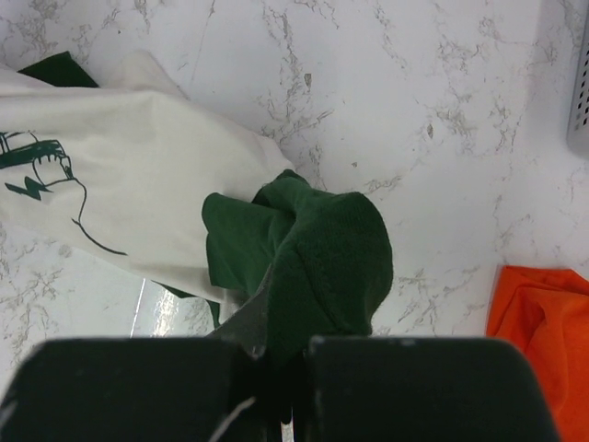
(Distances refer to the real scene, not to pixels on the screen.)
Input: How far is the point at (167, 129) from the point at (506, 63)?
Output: 32.8 cm
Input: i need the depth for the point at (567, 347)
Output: 29.9 cm
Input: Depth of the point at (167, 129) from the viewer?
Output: 26.4 cm
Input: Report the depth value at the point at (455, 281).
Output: 33.3 cm
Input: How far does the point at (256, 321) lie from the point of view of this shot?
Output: 8.7 cm
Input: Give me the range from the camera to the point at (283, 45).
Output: 35.5 cm
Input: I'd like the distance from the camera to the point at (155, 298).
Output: 33.5 cm
